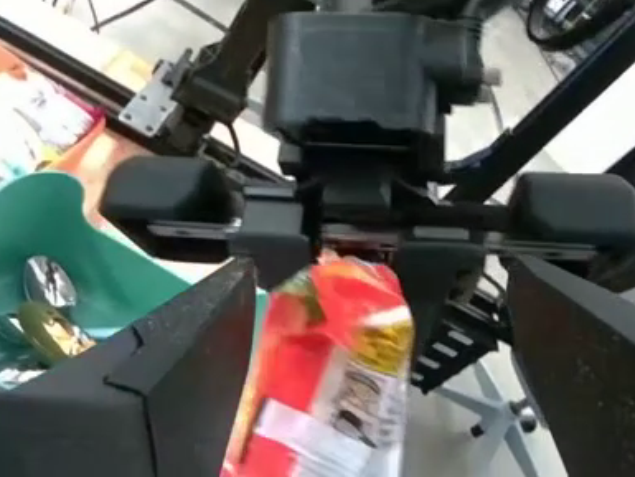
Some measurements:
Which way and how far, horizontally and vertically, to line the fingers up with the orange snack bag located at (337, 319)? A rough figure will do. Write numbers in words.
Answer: Left: ten millimetres, then down: sixteen millimetres
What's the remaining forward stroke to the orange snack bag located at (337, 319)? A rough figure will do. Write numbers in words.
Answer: Nine millimetres
